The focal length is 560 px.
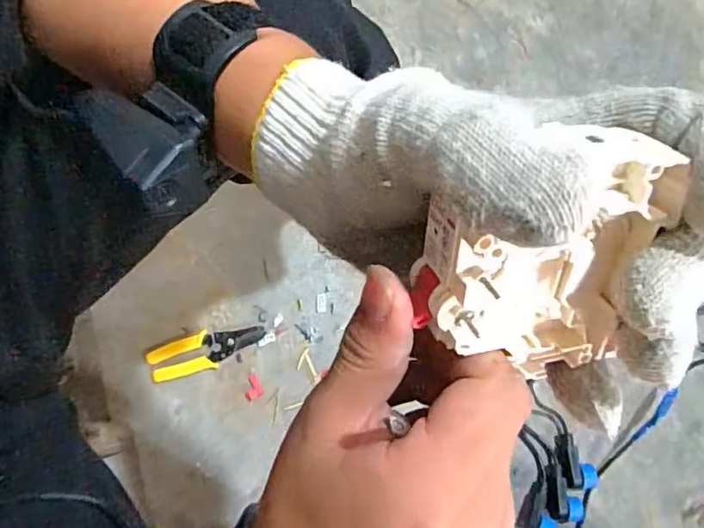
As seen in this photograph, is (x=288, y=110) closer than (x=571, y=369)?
No

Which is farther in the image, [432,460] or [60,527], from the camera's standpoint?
[60,527]

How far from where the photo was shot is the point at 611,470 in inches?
29.50

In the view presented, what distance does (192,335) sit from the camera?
2.573 feet

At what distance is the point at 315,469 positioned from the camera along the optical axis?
176 mm

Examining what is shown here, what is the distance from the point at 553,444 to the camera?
757mm

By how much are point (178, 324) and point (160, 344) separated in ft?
0.119

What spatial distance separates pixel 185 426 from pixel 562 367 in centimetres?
68.4

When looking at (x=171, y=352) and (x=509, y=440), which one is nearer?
(x=509, y=440)

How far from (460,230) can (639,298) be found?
0.051m

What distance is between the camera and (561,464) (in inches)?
29.08

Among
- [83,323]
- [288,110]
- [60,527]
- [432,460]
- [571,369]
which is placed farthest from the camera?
[83,323]

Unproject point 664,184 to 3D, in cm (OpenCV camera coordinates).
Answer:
(9.1, -2.3, 16.2)

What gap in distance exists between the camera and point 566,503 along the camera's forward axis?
721 millimetres

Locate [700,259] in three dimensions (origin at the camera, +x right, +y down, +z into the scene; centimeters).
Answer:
(9.6, -0.1, 15.3)

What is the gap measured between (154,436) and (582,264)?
0.725 metres

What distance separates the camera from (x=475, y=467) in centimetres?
15.6

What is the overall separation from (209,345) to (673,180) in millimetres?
703

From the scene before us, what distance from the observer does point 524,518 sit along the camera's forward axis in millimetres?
737

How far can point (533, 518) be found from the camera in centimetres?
73.2

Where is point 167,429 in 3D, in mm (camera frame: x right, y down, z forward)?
(-256, 229, 770)

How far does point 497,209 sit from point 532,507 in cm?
71.8

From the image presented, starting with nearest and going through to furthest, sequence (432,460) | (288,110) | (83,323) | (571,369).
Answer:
1. (432,460)
2. (571,369)
3. (288,110)
4. (83,323)
